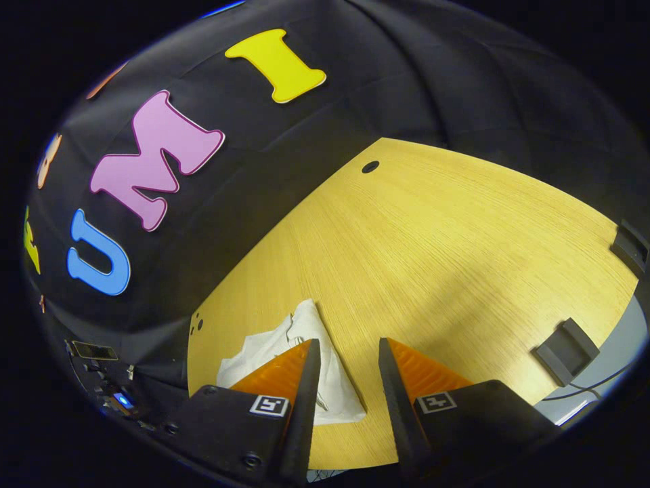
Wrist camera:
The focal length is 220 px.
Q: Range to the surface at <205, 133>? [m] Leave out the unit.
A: 0.393
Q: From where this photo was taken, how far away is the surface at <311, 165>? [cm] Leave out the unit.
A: 59.6
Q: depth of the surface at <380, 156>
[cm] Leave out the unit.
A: 54.2
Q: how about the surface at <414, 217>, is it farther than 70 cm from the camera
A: nope
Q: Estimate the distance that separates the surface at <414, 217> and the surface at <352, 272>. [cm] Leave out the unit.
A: 14.7
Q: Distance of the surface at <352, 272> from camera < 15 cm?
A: nope
